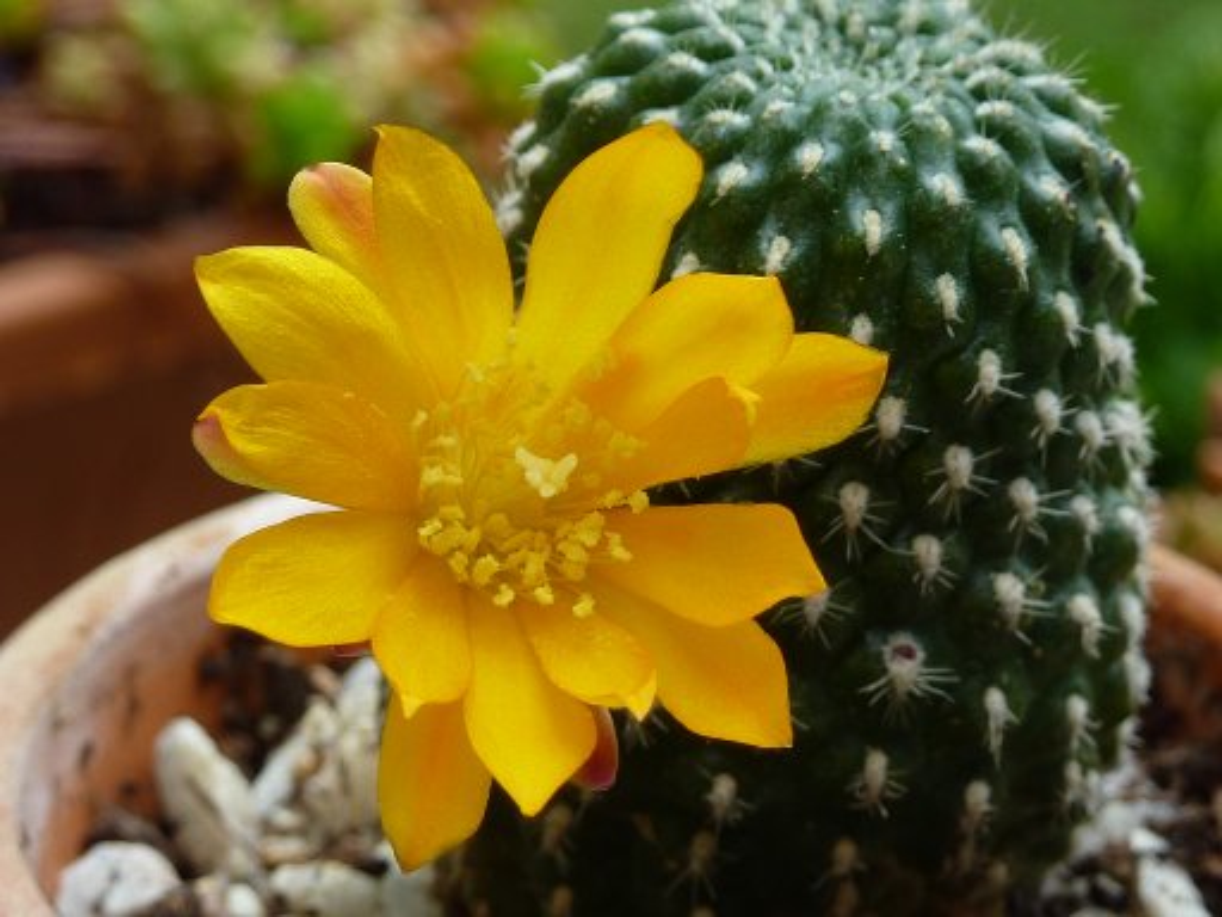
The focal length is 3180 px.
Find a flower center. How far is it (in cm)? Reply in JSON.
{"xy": [521, 488], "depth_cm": 18.6}
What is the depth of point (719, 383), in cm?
17.7
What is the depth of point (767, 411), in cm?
18.3
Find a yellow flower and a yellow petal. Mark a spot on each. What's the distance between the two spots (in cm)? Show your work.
Yellow flower: pixel (519, 469), depth ≈ 18.6 cm
Yellow petal: pixel (602, 247), depth ≈ 18.7 cm
Difference in the image plane ≈ 1.4 cm
Depth difference = 18.7 − 18.6 = 0.1 cm
Straight-line distance = √(difference in the image plane² + depth difference²) = √(1.4² + 0.1²) = 1.4 cm
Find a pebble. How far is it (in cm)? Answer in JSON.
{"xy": [330, 762], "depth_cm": 24.2}
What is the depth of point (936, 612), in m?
0.21
